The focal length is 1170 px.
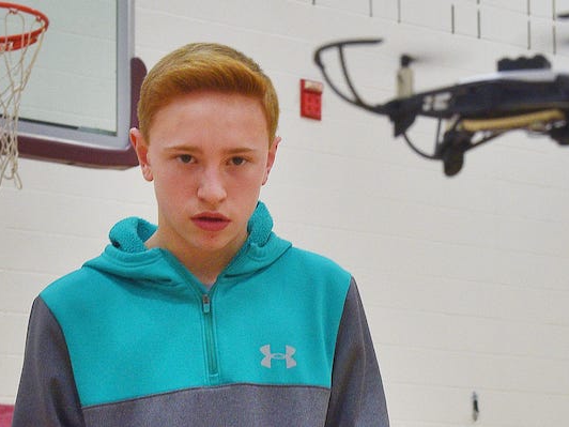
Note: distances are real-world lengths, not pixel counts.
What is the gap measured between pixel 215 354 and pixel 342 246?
185 inches

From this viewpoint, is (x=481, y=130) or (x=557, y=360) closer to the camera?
(x=481, y=130)

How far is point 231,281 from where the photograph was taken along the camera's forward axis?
173 cm

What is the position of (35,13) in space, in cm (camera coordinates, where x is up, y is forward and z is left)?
(74, 435, 91)

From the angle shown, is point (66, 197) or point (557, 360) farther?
point (557, 360)

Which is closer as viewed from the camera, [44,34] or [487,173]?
[44,34]

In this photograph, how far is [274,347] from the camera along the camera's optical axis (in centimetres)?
169

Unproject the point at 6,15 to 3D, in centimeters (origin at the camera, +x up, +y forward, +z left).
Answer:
(74, 444, 104)

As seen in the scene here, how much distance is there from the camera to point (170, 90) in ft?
5.39

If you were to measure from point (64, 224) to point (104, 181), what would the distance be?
0.98 feet

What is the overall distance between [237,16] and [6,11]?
195cm

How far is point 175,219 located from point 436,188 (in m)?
5.14

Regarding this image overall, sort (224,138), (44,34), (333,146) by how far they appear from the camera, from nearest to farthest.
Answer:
(224,138) → (44,34) → (333,146)

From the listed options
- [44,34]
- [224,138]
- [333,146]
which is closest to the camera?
[224,138]

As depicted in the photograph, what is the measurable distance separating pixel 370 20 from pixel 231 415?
5284 millimetres

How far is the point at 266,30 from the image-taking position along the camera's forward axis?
20.7 feet

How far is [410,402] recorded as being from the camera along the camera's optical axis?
21.1 feet

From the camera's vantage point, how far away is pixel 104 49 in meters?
5.03

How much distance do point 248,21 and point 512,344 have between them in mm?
2431

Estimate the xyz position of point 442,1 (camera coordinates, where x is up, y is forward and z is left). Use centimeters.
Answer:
(126, 695, -94)

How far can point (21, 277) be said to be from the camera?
5.46 m

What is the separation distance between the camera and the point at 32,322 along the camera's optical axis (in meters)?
1.68

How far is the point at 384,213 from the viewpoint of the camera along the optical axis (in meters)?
6.52
